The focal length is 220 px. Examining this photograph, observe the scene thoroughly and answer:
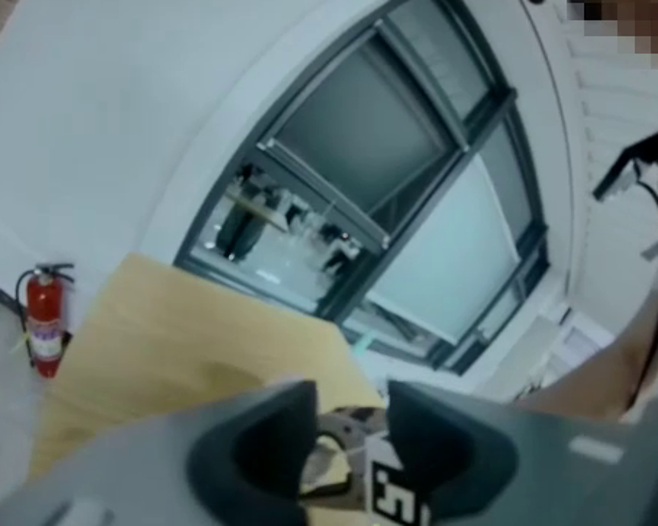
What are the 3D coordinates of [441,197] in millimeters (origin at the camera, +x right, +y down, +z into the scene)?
(663, -398, 1179)

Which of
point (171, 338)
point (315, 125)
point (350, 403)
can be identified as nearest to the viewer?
point (171, 338)

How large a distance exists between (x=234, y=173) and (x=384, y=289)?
3.854 feet

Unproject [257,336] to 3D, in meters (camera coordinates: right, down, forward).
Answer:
(-0.162, 0.164, 0.466)

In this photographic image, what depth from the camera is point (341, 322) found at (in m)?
1.39

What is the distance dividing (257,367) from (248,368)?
0.02 m

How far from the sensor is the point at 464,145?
1.09 m

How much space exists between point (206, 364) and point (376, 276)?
108.4 cm

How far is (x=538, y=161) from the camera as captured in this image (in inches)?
53.81

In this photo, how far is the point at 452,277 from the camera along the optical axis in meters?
1.71

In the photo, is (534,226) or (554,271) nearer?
(534,226)

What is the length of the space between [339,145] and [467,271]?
151.5 centimetres

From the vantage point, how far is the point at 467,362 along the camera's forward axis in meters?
2.63

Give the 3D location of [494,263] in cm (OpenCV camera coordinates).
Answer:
(165.1, -1.4, 182.9)

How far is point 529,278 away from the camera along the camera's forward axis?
2427 millimetres

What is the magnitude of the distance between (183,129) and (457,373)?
3.73 metres

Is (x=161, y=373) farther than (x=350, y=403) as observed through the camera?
No

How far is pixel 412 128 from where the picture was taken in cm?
116.0

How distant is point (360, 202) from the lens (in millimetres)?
1384

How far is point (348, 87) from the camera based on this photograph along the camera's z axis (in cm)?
98.6

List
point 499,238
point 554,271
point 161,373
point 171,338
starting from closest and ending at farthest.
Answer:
point 161,373
point 171,338
point 499,238
point 554,271

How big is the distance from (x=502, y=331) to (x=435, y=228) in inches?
92.80

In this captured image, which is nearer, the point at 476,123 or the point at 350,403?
the point at 350,403
